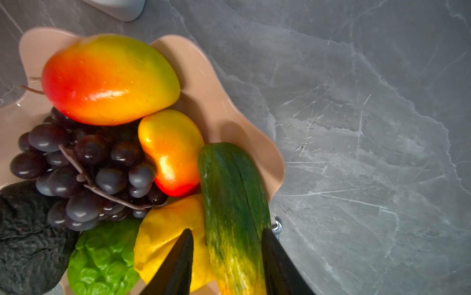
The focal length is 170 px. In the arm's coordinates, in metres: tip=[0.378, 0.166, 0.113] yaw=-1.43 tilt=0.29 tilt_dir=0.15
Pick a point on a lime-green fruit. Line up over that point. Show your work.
Lime-green fruit: pixel (102, 272)
Going straight down, the gripper lands at: (231, 226)
Offset right in the image ≈ -0.101 m
Offset up in the image ≈ -0.050 m
Image right, in the arm's axes = (cos(yaw), sin(yaw)) = (cos(-1.43), sin(-1.43)) = (0.140, -0.990)
Image up, in the arm's axes = (-sin(yaw), cos(yaw)) = (0.990, 0.140)
Move = offset right × image right + offset up × image up = -0.101 × (0.140, -0.990) + (-0.050) × (0.990, 0.140) = (-0.064, 0.093) m
New position = tip + move = (0.378, 0.166) + (-0.064, 0.093) = (0.314, 0.259) m
Length of the move = √((-0.064)² + 0.093²) = 0.113 m
Lined up before the move (within 0.02 m)? 0.113 ≥ 0.02, so no
